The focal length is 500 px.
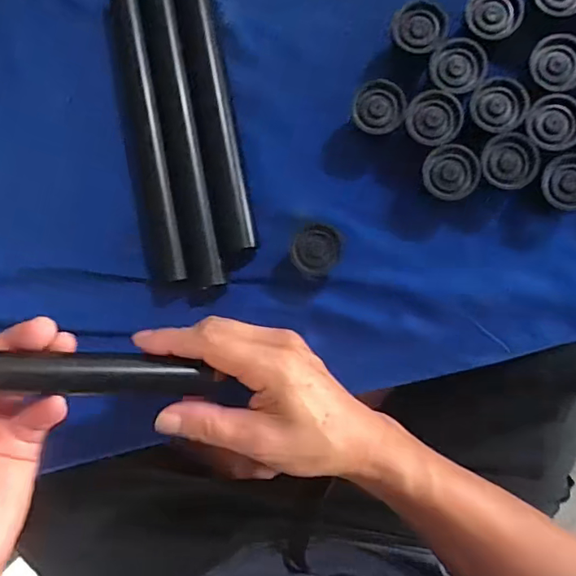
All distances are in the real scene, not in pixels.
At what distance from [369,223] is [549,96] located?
0.13m

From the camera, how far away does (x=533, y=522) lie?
1.020 ft

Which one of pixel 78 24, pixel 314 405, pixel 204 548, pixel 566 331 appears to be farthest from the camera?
pixel 204 548

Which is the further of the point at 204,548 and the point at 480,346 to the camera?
the point at 204,548

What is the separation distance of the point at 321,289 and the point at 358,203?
0.215 ft

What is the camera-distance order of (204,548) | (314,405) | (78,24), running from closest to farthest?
1. (314,405)
2. (78,24)
3. (204,548)

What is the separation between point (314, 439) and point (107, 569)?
31.0 cm

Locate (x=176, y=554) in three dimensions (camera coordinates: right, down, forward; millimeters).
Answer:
(-104, 247, 463)

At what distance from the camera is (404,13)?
32.4 centimetres

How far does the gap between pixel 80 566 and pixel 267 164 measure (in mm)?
410

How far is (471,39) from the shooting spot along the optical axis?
317 mm

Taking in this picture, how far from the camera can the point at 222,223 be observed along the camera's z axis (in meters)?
0.35

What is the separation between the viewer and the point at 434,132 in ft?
1.05

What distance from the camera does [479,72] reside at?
1.032ft

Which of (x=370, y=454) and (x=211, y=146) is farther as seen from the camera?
(x=211, y=146)

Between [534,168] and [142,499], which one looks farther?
[142,499]

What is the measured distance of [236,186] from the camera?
347 millimetres

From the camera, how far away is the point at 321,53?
1.194ft

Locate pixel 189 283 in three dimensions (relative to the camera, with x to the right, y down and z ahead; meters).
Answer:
(-0.069, -0.003, 0.349)

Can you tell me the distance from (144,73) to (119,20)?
0.153 feet

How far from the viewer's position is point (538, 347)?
0.34 meters

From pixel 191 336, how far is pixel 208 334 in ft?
0.03

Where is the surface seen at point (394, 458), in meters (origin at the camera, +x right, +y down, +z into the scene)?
(0.065, 0.103, 0.302)
